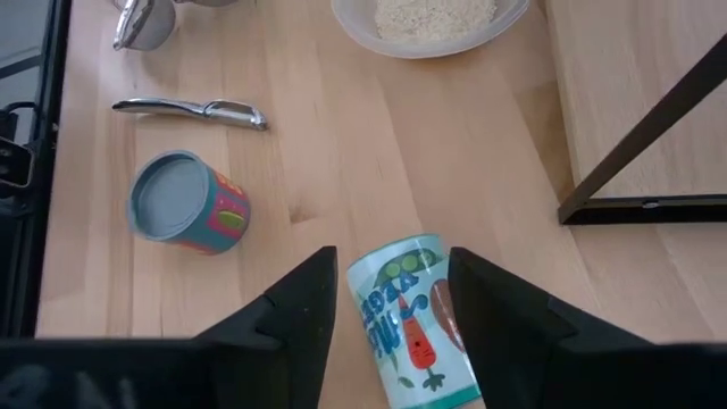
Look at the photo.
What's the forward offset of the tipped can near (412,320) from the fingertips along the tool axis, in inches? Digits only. 2.2
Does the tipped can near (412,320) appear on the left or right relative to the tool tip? right
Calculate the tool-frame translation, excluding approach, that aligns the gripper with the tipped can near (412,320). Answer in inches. 0.6 right, 2.5 down
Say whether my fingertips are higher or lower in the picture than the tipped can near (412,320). higher
